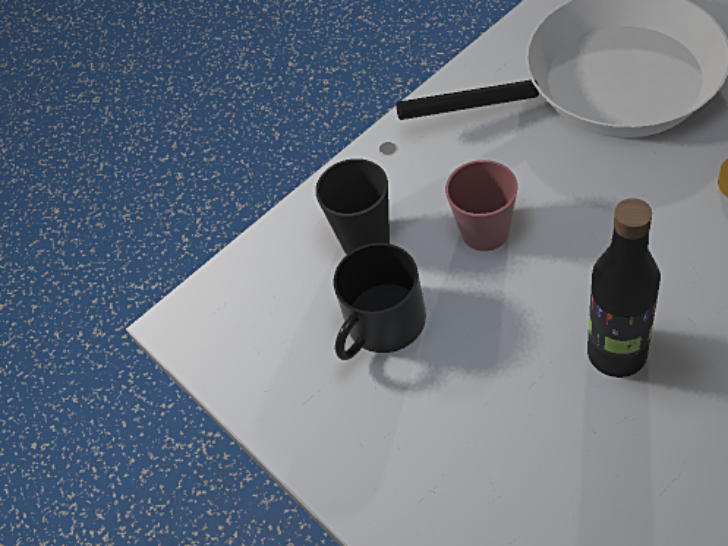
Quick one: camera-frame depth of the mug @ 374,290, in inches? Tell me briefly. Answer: Close to 41.5 inches.
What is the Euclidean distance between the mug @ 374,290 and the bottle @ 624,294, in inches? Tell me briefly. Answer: I'd say 12.1 inches.
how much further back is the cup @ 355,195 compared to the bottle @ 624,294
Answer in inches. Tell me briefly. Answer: The cup @ 355,195 is farther by 9.4 inches.
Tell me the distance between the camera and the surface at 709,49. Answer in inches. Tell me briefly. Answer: Depth: 45.4 inches.
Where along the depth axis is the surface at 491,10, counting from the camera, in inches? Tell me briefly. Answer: Depth: 97.7 inches.
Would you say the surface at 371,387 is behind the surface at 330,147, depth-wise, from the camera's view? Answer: No.
